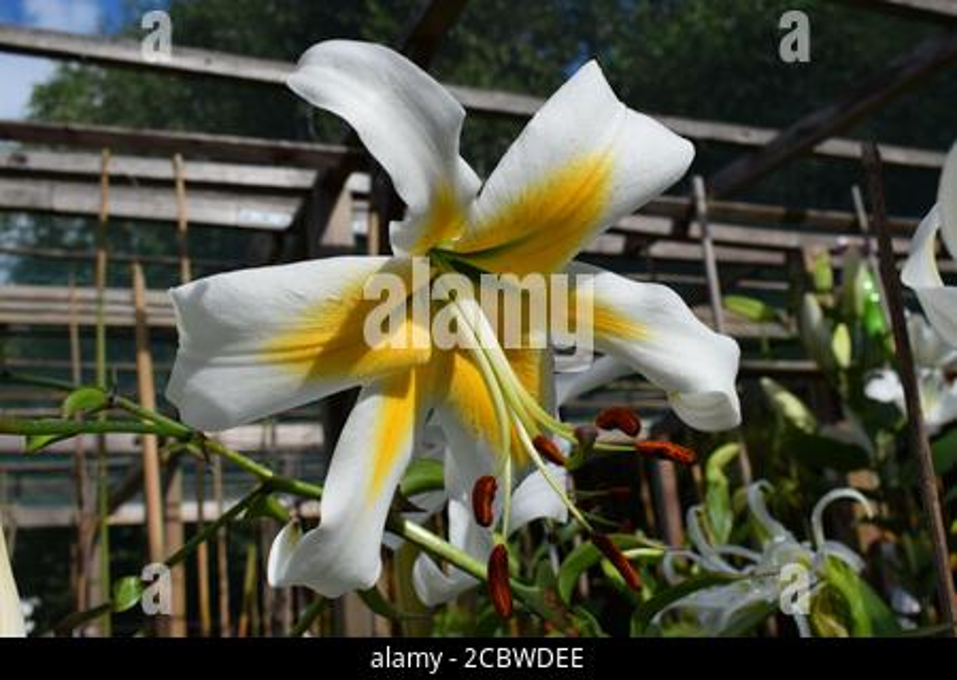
Taking depth into account, the green leaf located at (x=670, y=598) and the lily petal located at (x=279, y=338) are 27cm apart.
The distance separating the point at (x=700, y=409) and the white lily flower located at (x=462, y=236) is roughly 12cm.
The white lily flower located at (x=462, y=236) appears at a camera distance of 70cm.
Of the green leaf located at (x=670, y=598) and the point at (x=700, y=409), the more distant from the viewpoint is the green leaf located at (x=670, y=598).
Looking through the camera, the lily petal located at (x=279, y=338) is about 61cm away.
The real-world distance between the point at (x=373, y=372) and the point at (x=307, y=279) is approximately 6cm.
The z-distance from the camera to the point at (x=373, y=372) is 67cm.
The depth of the point at (x=307, y=279) is 62cm.
